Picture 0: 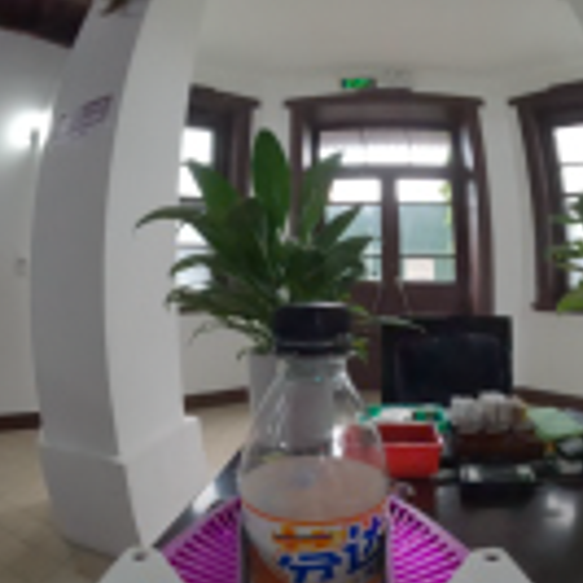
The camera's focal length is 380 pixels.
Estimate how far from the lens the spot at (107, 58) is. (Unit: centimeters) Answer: 92 cm
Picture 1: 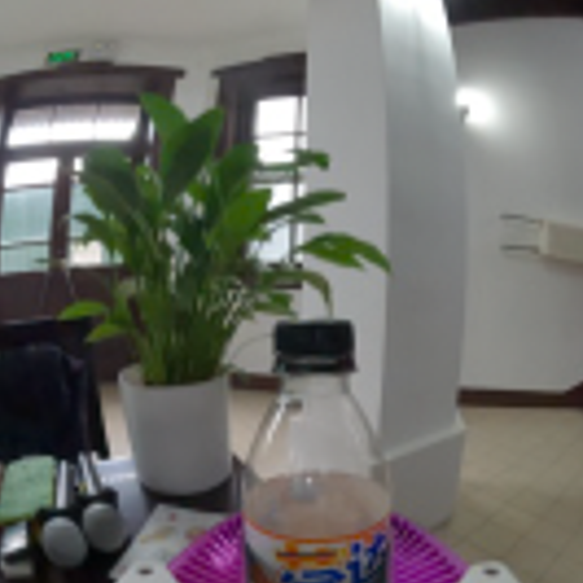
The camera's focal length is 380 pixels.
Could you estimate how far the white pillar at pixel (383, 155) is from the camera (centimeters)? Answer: 117 cm
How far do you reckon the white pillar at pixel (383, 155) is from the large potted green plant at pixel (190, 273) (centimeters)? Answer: 88 cm
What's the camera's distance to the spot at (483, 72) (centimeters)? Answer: 270 cm
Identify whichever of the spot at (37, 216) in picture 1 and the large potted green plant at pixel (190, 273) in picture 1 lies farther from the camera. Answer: the spot at (37, 216) in picture 1
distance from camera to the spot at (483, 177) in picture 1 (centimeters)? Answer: 278 cm
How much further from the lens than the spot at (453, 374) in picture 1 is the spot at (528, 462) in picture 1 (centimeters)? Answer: 38 cm
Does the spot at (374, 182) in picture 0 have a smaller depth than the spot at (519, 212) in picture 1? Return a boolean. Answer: false
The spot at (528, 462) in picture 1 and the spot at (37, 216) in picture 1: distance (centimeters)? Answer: 433 cm
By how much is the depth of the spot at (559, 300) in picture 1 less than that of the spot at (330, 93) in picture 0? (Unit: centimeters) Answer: 86 cm
